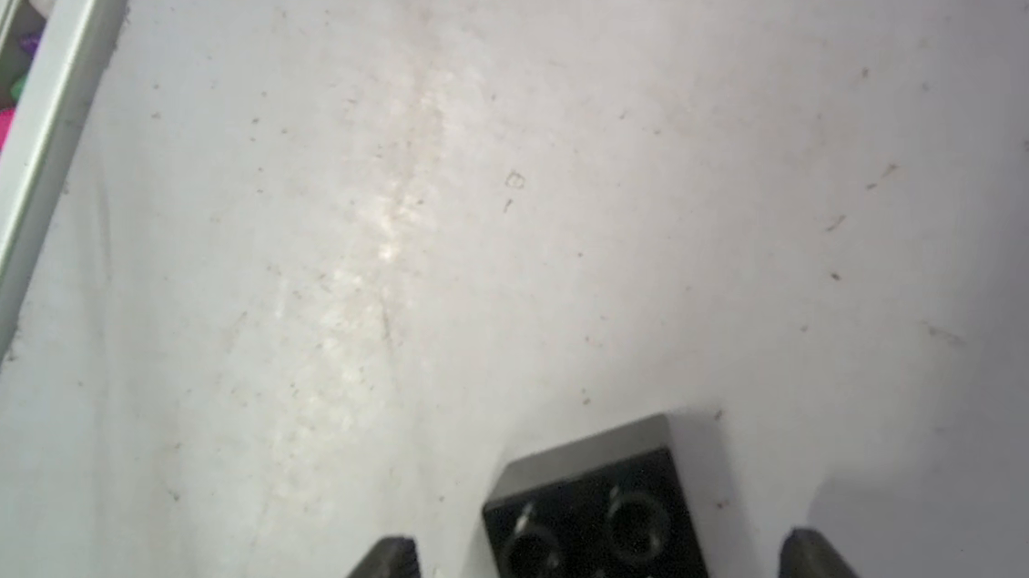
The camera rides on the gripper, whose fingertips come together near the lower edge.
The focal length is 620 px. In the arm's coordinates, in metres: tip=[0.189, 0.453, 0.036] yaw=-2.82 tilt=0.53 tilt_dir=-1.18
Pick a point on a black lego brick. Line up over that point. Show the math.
Black lego brick: pixel (603, 565)
Spot straight below the gripper: (596, 568)
Error right in the image ≈ 0.001 m
Error up in the image ≈ 0.000 m
Image right, in the arm's axes = (cos(yaw), sin(yaw)) = (cos(-2.82), sin(-2.82)) = (-0.949, -0.316)
Image up, in the arm's axes = (-sin(yaw), cos(yaw)) = (0.316, -0.949)
Move = error right × image right + error up × image up = 0.001 × (-0.949, -0.316) + 0.000 × (0.316, -0.949) = (-0.001, 0.000) m
Target = tip + move = (0.189, 0.453) + (-0.001, 0.000) = (0.188, 0.453) m
Distance to move = √((-0.001)² + 0.000²) = 0.001 m
Already lined up (within 0.02 m)? 0.001 < 0.02, so yes
